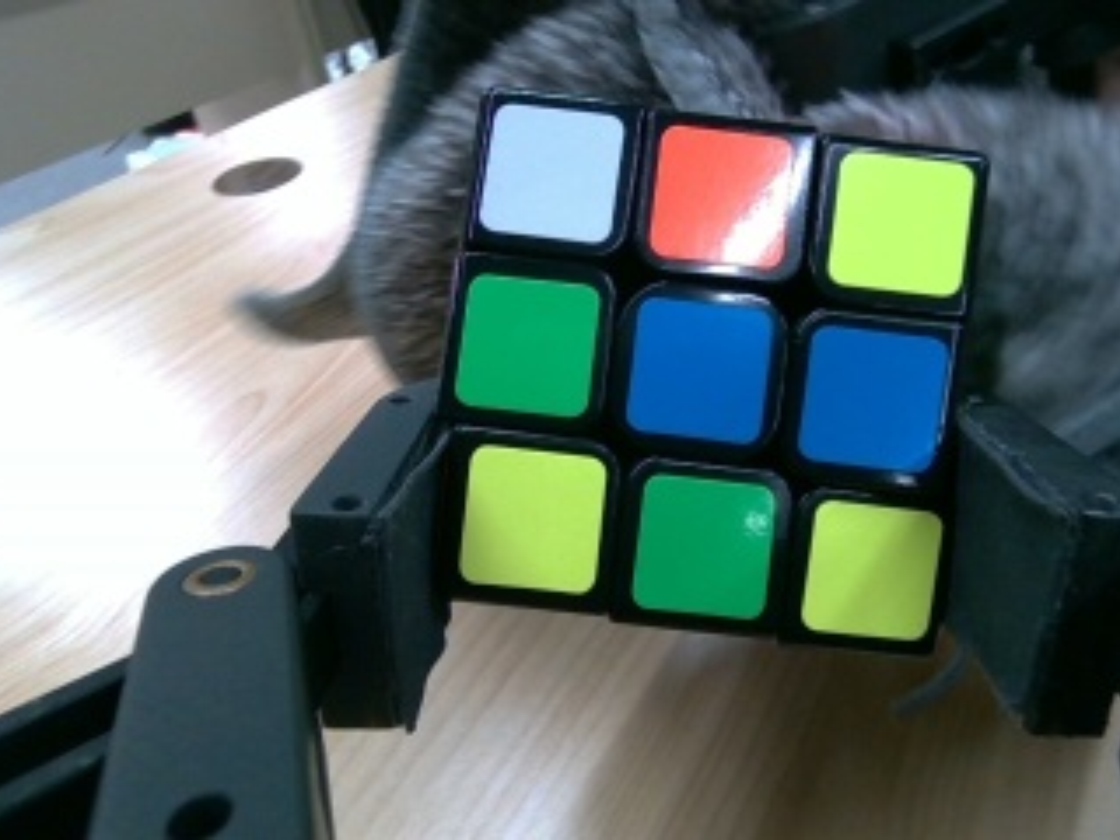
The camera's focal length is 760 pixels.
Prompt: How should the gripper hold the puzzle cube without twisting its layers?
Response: Squeeze it gently and evenly on two opposite sides, so that no layer gets turned.

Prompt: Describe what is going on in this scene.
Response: A black gripper is holding a scrambled puzzle cube between its two jaws, above a pale wooden surface. Behind the cube is something grey and furry, slightly blurred. A round hole can be seen in the surface on the left.

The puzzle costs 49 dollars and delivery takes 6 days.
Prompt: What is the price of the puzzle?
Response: 49 dollars

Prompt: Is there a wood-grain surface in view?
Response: Yes, a light wood-grain surface is visible.

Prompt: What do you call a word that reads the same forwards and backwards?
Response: A palindrome

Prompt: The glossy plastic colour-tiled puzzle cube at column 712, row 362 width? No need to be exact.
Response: 0.06 meters

